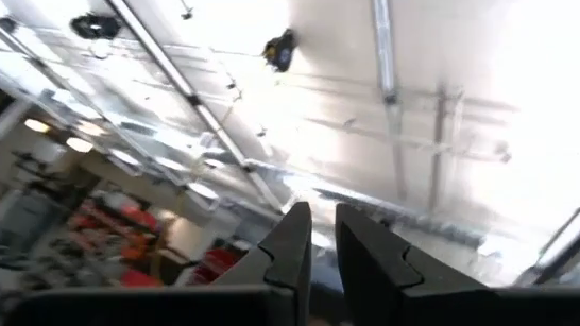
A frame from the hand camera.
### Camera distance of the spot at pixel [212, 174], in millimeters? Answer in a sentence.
Along the camera's viewing axis, the spot at pixel [212, 174] is 5698 millimeters out.

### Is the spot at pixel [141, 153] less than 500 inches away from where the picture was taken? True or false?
True

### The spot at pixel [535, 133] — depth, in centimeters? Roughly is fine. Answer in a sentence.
The z-distance from the camera to the spot at pixel [535, 133] is 246 centimeters.

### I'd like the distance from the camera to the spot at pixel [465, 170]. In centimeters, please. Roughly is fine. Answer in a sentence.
In camera coordinates, the spot at pixel [465, 170] has a depth of 319 centimeters.

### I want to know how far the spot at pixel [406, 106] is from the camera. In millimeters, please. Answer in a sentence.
The estimated depth of the spot at pixel [406, 106] from the camera is 2936 millimeters.

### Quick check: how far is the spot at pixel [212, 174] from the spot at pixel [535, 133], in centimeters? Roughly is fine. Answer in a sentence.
In the real scene, the spot at pixel [212, 174] and the spot at pixel [535, 133] are separated by 448 centimeters, point to point.

